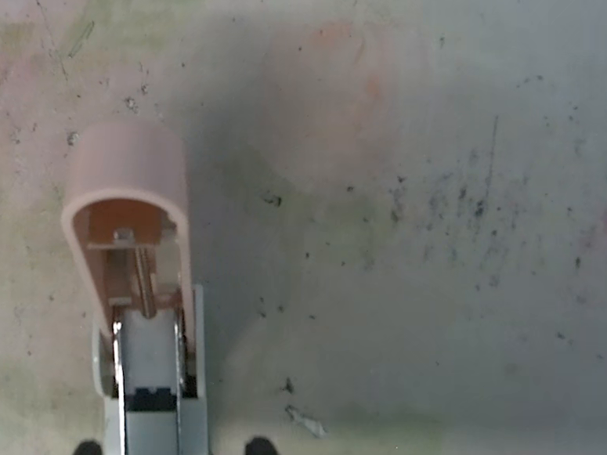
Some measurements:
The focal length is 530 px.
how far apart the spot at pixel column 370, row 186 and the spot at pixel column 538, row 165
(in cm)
4.7 cm
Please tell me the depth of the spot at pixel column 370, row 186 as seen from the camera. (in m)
0.162 m
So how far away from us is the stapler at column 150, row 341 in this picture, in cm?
13.0 cm
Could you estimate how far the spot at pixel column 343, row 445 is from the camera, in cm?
16.0 cm
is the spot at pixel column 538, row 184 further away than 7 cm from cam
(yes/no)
yes
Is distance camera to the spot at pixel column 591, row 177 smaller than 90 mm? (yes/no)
no
